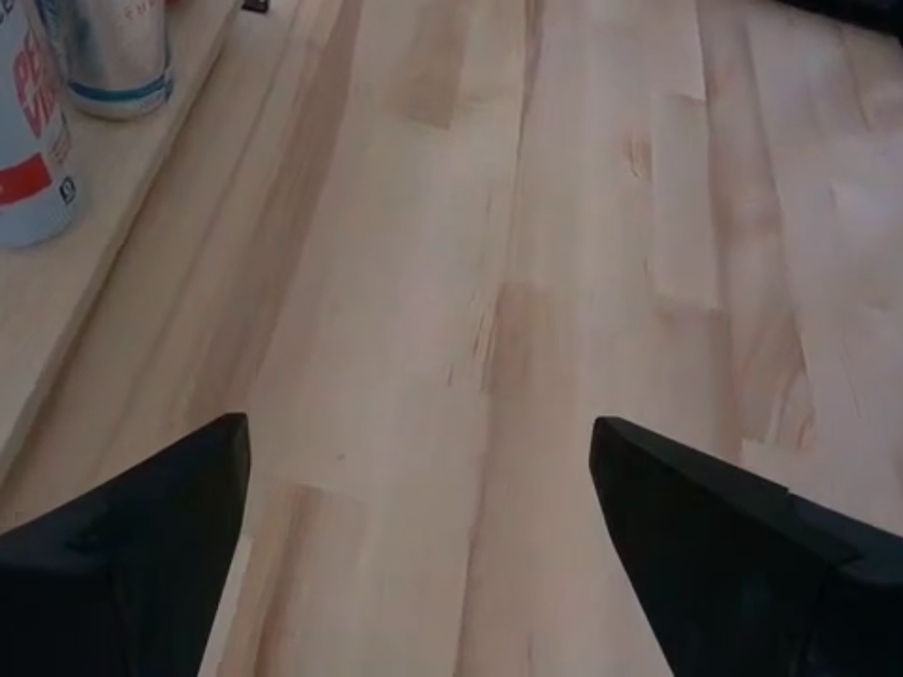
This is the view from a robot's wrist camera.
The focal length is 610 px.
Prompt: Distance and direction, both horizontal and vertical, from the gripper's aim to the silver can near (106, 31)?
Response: left by 12.4 centimeters and up by 9.2 centimeters

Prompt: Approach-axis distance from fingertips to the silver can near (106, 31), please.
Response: roughly 18.0 centimeters

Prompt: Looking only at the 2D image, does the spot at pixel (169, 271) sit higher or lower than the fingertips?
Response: higher

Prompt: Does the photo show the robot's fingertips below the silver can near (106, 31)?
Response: yes

